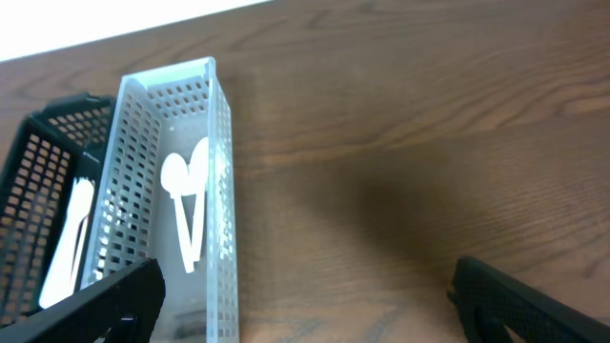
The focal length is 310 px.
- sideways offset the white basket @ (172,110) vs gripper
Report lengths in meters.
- 0.185 meters to the left
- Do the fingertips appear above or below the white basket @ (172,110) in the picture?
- below
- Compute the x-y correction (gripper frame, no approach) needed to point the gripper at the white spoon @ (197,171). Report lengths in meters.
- 0.140 meters to the left; 0.101 meters down
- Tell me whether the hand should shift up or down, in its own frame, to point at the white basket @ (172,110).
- down
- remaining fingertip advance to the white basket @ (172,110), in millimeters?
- 359 millimeters
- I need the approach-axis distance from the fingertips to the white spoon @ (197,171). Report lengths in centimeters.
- 29.8 centimeters
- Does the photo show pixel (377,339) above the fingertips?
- no
